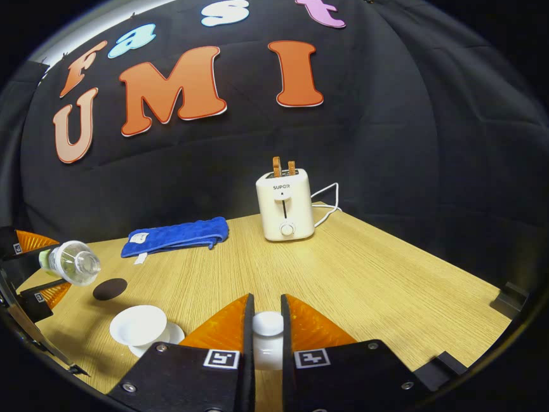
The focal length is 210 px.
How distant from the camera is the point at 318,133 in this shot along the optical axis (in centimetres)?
65.7

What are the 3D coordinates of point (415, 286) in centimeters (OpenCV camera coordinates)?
(21.6, 13.7, 23.3)

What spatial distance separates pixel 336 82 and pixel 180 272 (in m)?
0.820

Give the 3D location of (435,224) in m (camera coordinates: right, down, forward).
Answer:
(0.584, 0.074, 0.568)

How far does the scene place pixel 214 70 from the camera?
0.507m

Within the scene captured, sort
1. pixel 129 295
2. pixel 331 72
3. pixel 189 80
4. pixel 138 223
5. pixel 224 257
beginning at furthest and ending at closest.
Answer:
1. pixel 138 223
2. pixel 331 72
3. pixel 189 80
4. pixel 224 257
5. pixel 129 295

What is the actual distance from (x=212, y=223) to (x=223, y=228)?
5.5 centimetres

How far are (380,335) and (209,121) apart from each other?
2.324ft

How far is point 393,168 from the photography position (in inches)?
24.49

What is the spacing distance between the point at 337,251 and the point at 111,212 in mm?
776

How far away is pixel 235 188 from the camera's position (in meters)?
0.678

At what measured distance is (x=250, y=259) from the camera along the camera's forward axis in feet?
1.409

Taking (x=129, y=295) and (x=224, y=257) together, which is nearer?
(x=129, y=295)

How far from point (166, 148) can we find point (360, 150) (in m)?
0.678

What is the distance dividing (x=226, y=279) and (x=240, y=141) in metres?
0.476

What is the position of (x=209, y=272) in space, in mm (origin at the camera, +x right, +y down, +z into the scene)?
(-134, 157, 390)

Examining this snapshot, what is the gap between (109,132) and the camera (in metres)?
0.494

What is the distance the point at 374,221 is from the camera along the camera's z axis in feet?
2.397

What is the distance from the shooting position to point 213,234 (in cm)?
55.8

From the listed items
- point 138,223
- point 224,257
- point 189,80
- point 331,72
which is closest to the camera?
point 224,257

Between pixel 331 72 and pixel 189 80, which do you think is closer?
pixel 189 80

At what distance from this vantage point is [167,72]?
470mm

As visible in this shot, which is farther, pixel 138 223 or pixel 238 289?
pixel 138 223
